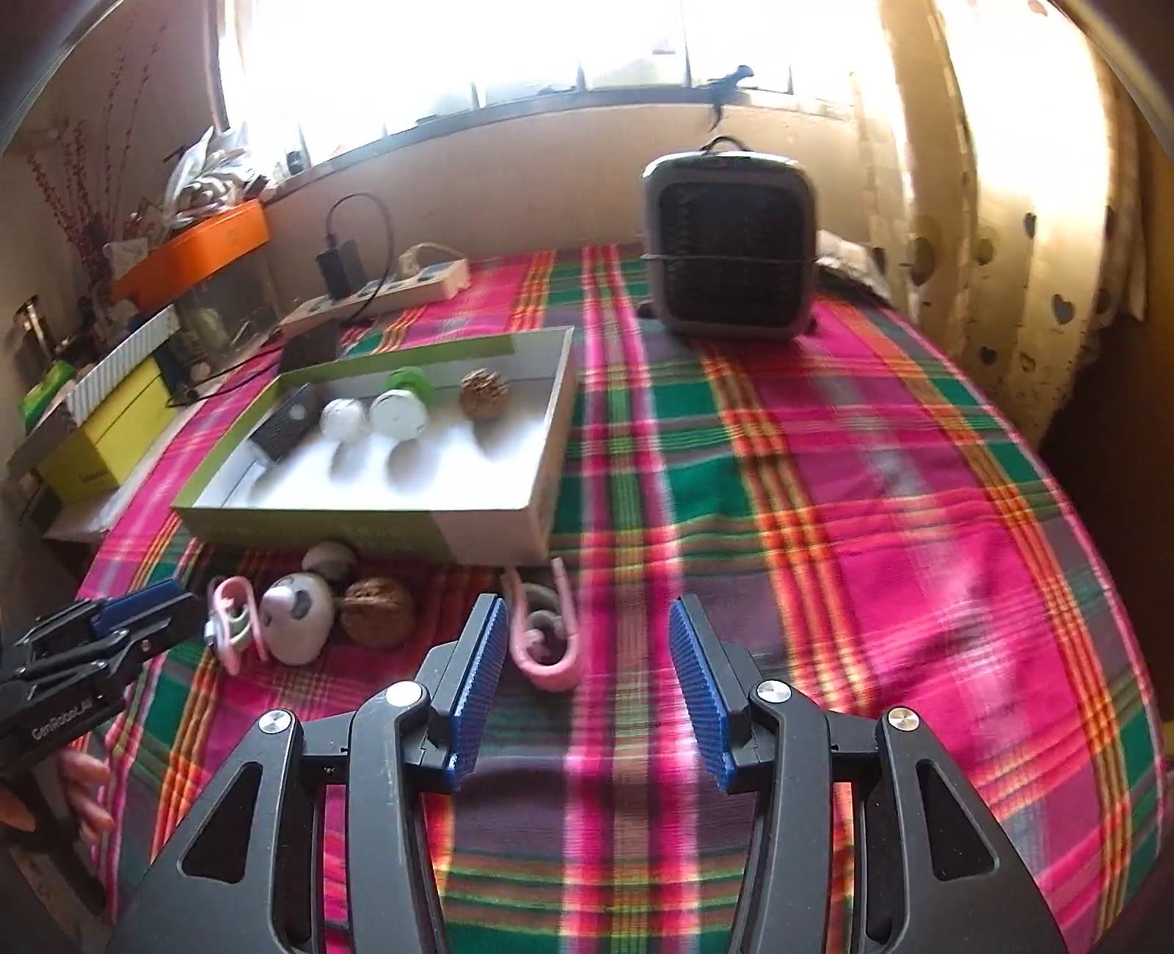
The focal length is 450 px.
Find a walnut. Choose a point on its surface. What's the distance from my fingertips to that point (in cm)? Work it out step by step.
Where the fingertips would meet: pixel (588, 615), depth ~ 12.9 cm
Walnut: pixel (483, 389), depth ~ 24.2 cm
Forward = object depth - fingertip depth = 24.2 - 12.9 = 11.3 cm
Right of the fingertips ~ -5.7 cm
Down from the fingertips ~ -9.3 cm
Total distance = sqrt(forward**2 + right**2 + down**2) = sqrt(11.3**2 + (-5.7)**2 + (-9.3)**2) = 15.7 cm
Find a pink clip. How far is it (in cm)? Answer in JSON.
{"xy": [564, 674], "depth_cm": 13.4}
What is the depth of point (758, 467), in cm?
20.6
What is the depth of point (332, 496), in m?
0.231
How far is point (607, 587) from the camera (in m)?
0.171
